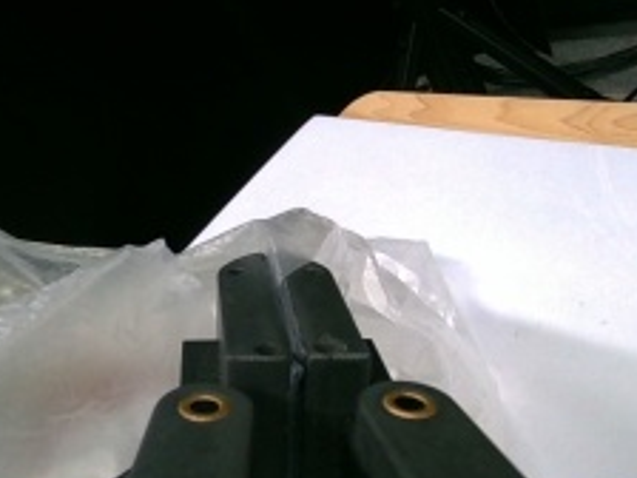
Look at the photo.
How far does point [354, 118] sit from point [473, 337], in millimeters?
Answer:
254
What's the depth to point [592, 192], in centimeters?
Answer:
34
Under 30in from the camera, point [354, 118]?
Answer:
yes
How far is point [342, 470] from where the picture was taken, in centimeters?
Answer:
8
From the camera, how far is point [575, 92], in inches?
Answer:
55
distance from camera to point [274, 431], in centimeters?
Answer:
8
